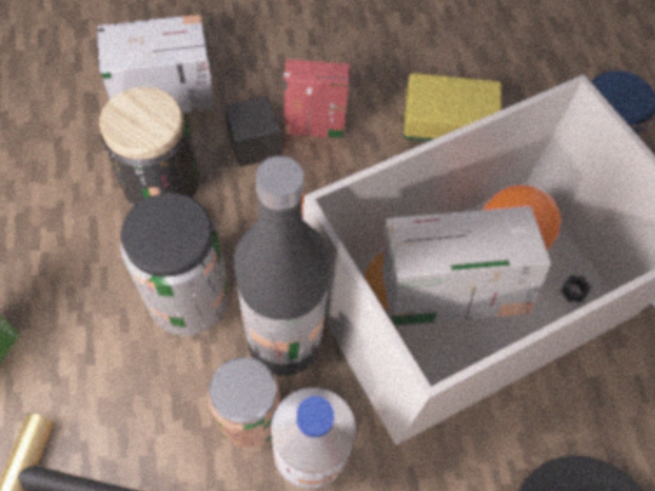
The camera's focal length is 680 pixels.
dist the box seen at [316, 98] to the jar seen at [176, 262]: 28.8cm
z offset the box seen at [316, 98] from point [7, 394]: 10.9cm
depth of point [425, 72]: 88.1cm
